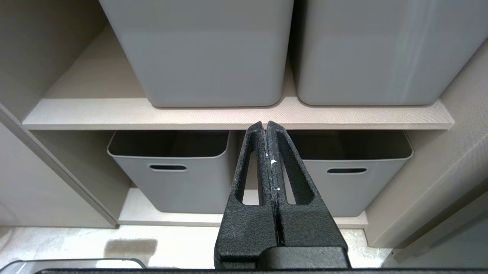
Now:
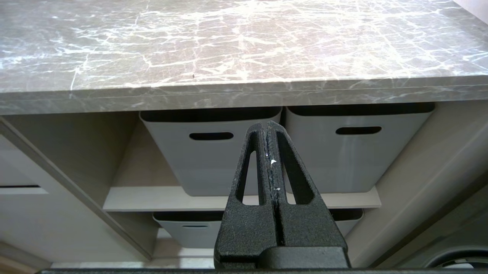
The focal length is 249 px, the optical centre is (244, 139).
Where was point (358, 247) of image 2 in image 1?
[397, 208]
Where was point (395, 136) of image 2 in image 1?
out of view
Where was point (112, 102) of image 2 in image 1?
out of view
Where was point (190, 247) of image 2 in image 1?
[166, 210]
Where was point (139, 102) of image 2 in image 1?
out of view
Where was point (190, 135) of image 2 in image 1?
out of view
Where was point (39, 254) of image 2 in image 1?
out of view
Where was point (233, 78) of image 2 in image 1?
out of view
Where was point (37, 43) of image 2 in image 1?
out of view
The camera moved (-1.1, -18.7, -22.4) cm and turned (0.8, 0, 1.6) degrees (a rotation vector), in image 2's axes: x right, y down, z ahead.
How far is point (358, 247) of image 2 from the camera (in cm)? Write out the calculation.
Same point in image 1: (397, 208)
Lens distortion: small
Without the rotation = (397, 208) rotated by (-0.8, 0, -1.6) degrees = (400, 207)
Disparity in x = 400 - 358 = 42 px
Pixels from centre = 400 - 244 = 156 px
Depth = (focal length · move right - pixels from centre · move ahead) / disparity = (249 · (-1.1) - 156 · (-22.4)) / 42 = (-273.9 - (-3494.4)) / 42 = 3220.5 / 42 = 76.7 cm
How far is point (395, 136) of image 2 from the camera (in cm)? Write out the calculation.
Same point in image 1: out of view, so can't triangulate
Depth ≈ 44.5 cm
